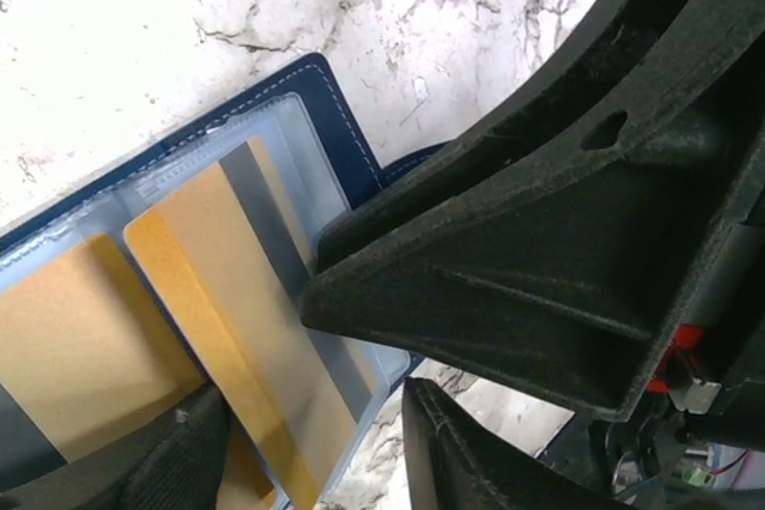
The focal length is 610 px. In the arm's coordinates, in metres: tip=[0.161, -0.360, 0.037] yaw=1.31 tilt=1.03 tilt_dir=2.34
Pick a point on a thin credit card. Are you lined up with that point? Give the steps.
Thin credit card: at (221, 250)
Going straight down, the gripper lands at: (288, 385)
Offset right in the picture ≈ -0.019 m
Offset up in the picture ≈ 0.034 m
Picture right, in the arm's axes = (cos(yaw), sin(yaw)) = (cos(1.31), sin(1.31)) = (0.258, 0.966)
Picture up, in the arm's axes = (-sin(yaw), cos(yaw)) = (-0.966, 0.258)
Move = offset right × picture right + offset up × picture up = -0.019 × (0.258, 0.966) + 0.034 × (-0.966, 0.258) = (-0.038, -0.010) m
Goal = tip + move = (0.161, -0.360) + (-0.038, -0.010) = (0.123, -0.370) m
Length of the move = √((-0.038)² + (-0.010)²) = 0.039 m
Lined up (within 0.02 m)? 0.039 ≥ 0.02, so no
